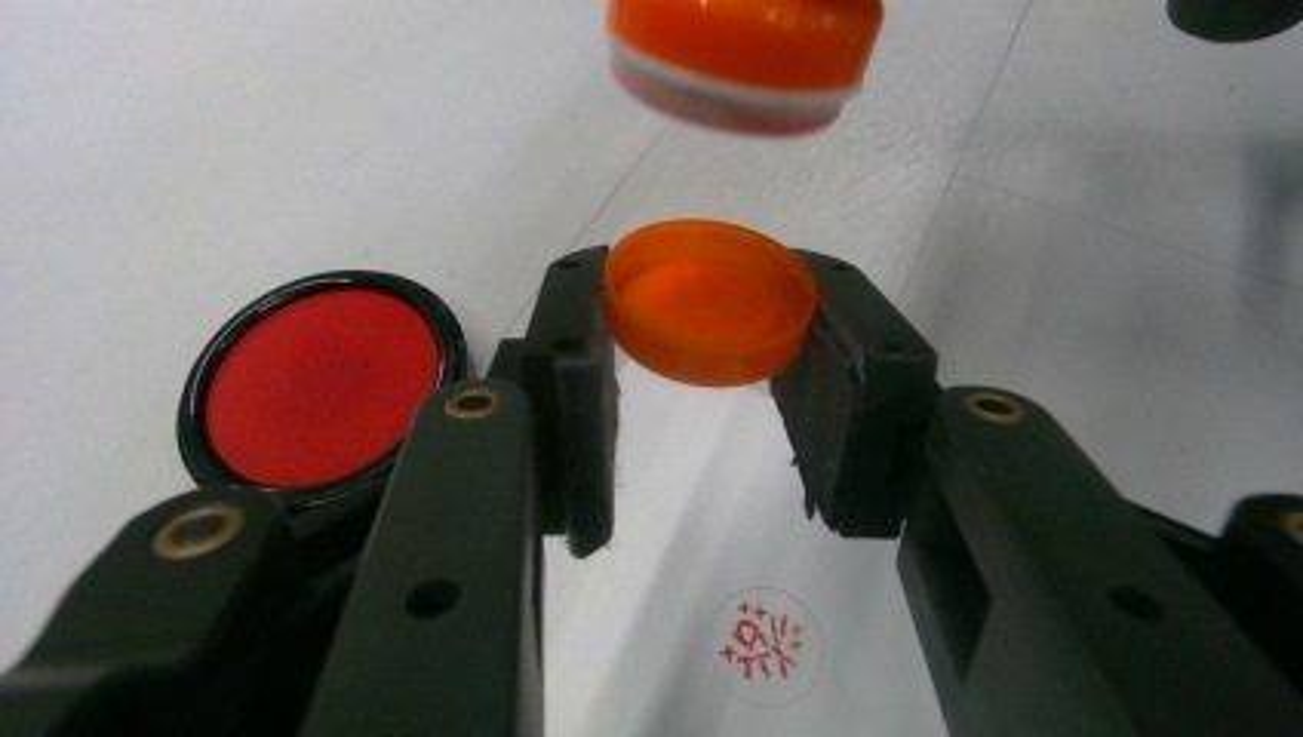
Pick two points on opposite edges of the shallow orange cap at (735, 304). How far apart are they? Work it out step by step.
Actual span ≈ 2.6 cm
Opposite edges: (606, 304), (815, 304)
Apparent span = 815 − 606 = 209 px
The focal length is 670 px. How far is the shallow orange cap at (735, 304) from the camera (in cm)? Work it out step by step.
Distance from the camera = focal length × actual span ÷ apparent span = 670 × 2.6 ÷ 209 = 8.3 cm
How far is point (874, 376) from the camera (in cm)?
7.7
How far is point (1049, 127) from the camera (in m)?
0.226
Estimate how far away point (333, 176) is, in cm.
21.7
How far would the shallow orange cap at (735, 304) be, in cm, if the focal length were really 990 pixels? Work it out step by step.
Distance from the camera = focal length × actual span ÷ apparent span = 990 × 2.6 ÷ 209 = 12.3 cm
